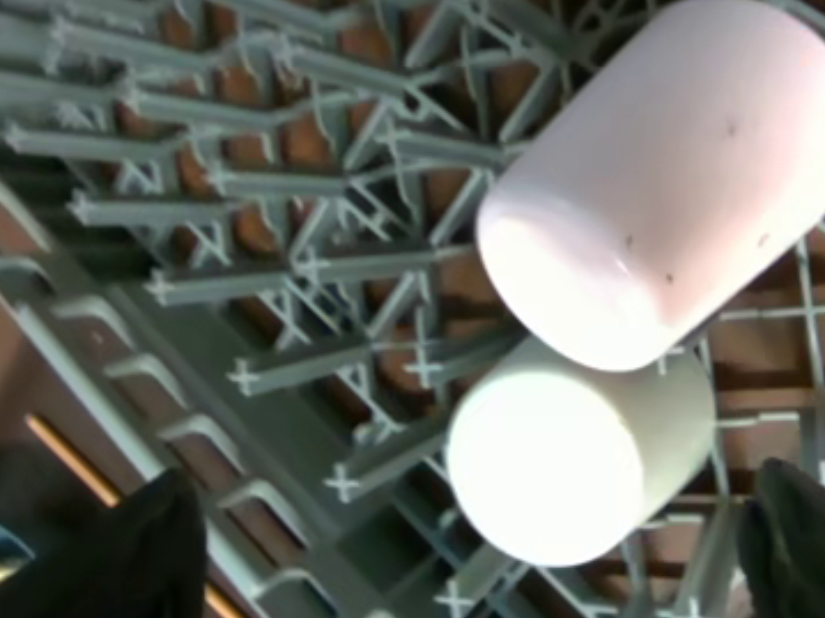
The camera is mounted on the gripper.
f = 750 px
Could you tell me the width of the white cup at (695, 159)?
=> 6.4 centimeters
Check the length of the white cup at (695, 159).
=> 10.1 centimeters
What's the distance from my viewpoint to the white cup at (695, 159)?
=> 17.2 centimeters
